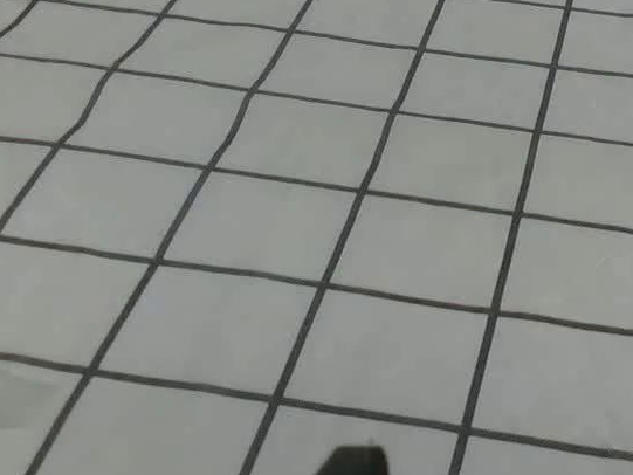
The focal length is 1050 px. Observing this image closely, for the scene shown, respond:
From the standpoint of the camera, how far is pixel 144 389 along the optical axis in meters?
0.280

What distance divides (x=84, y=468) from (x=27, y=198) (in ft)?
0.339

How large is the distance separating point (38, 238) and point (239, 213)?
57mm

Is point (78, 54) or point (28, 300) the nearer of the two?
point (28, 300)

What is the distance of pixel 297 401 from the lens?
0.273 meters

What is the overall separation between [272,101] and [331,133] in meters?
0.027

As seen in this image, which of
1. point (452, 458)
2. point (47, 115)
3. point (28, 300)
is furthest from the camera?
point (47, 115)

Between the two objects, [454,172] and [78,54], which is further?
[78,54]

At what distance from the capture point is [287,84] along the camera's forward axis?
0.370m

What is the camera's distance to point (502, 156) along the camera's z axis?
335 millimetres

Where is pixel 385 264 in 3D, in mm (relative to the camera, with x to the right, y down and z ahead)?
(20, 8, 305)

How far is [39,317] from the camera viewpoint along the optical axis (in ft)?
0.985

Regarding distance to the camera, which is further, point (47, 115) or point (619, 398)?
point (47, 115)

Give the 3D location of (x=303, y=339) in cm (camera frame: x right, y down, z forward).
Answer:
(-0.3, 2.7, 28.7)

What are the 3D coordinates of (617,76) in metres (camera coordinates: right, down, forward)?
(0.105, -0.057, 0.360)

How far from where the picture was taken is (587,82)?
14.15 inches

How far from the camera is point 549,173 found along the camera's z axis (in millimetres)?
327

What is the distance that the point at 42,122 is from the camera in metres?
0.362

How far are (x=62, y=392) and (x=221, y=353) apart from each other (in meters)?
0.040

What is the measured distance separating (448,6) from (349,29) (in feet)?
0.132

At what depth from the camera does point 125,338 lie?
0.293 metres

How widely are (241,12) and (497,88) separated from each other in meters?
0.104

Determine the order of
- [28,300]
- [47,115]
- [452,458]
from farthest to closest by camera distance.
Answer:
1. [47,115]
2. [28,300]
3. [452,458]
